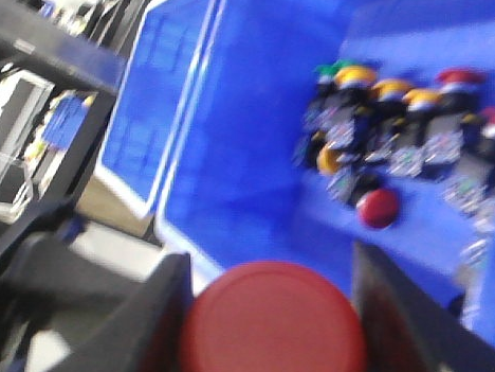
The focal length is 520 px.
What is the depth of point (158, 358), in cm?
8.5
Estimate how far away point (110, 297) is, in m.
0.166
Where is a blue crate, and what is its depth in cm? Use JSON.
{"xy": [161, 72], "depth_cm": 100.2}
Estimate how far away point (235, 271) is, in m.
0.109
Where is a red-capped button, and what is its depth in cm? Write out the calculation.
Position in the image: (273, 338)
Endpoints: (182, 337), (362, 337)
Size in the image = 362 − 182 = 180 px
Actual size ≈ 3.4 cm
Depth = focal length × actual size / size in the image = 520 × 3.4 / 180 = 9.8 cm
